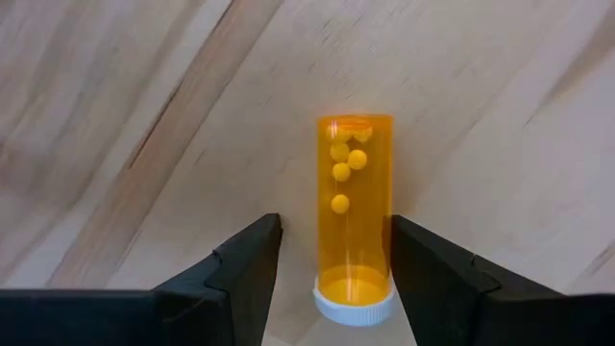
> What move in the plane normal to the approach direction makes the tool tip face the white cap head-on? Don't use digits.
Zero centimetres right and two centimetres down.
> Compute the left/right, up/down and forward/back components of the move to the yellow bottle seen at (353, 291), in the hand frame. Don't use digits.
Zero centimetres right, one centimetre down and two centimetres back.
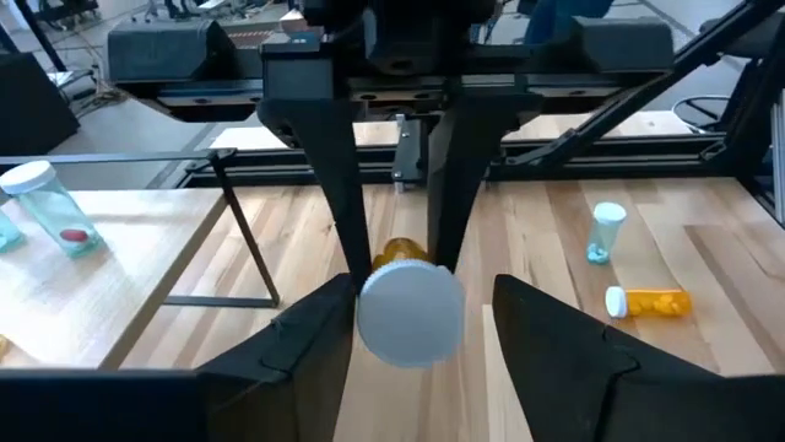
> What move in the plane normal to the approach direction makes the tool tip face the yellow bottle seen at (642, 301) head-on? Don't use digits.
Twenty centimetres right and twelve centimetres down.
